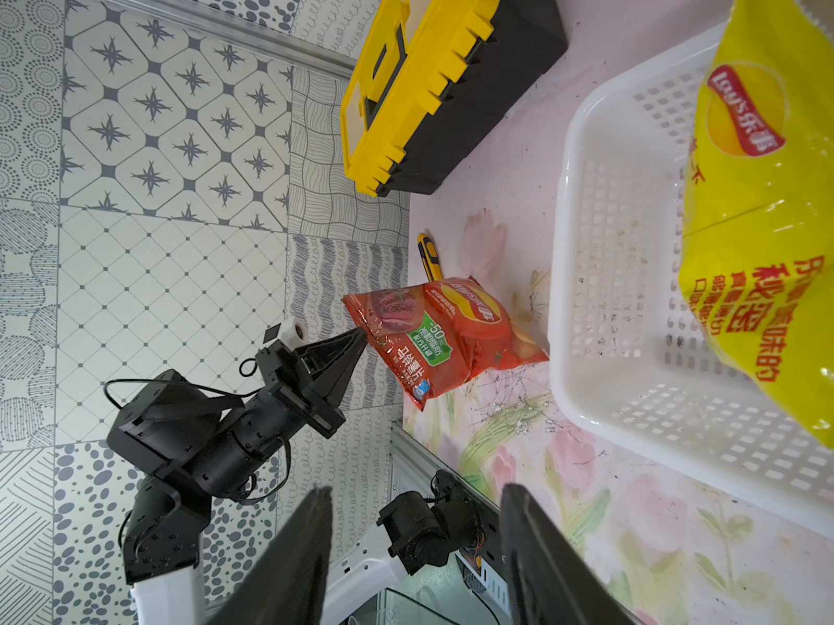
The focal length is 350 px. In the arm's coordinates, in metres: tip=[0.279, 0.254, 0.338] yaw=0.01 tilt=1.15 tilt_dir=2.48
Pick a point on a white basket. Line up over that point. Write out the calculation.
White basket: pixel (644, 387)
Spot straight below the gripper: (806, 415)
Gap right in the picture ≈ -0.094 m
Gap up in the picture ≈ 0.013 m
Picture right, in the arm's axes = (cos(yaw), sin(yaw)) = (cos(0.01), sin(0.01)) = (1.000, 0.010)
Picture up, in the arm's axes = (-sin(yaw), cos(yaw)) = (-0.010, 1.000)
Move = gap right * picture right + gap up * picture up = -0.094 * (1.000, 0.010) + 0.013 * (-0.010, 1.000) = (-0.094, 0.012) m
Target = tip + move = (0.279, 0.254) + (-0.094, 0.012) = (0.185, 0.266) m
Distance to move = sqrt((-0.094)^2 + 0.012^2) = 0.095 m
Lined up before the move (within 0.02 m)? 0.095 >= 0.02, so no
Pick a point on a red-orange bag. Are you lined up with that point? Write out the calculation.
Red-orange bag: pixel (442, 333)
Spot straight below the gripper: (806, 415)
Gap right in the picture ≈ -0.234 m
Gap up in the picture ≈ 0.062 m
Picture right, in the arm's axes = (cos(yaw), sin(yaw)) = (cos(0.01), sin(0.01)) = (1.000, 0.010)
Picture up, in the arm's axes = (-sin(yaw), cos(yaw)) = (-0.010, 1.000)
Move = gap right * picture right + gap up * picture up = -0.234 * (1.000, 0.010) + 0.062 * (-0.010, 1.000) = (-0.235, 0.060) m
Target = tip + move = (0.279, 0.254) + (-0.235, 0.060) = (0.044, 0.314) m
Distance to move = sqrt((-0.235)^2 + 0.060^2) = 0.243 m
Lined up (within 0.02 m)? 0.243 >= 0.02, so no
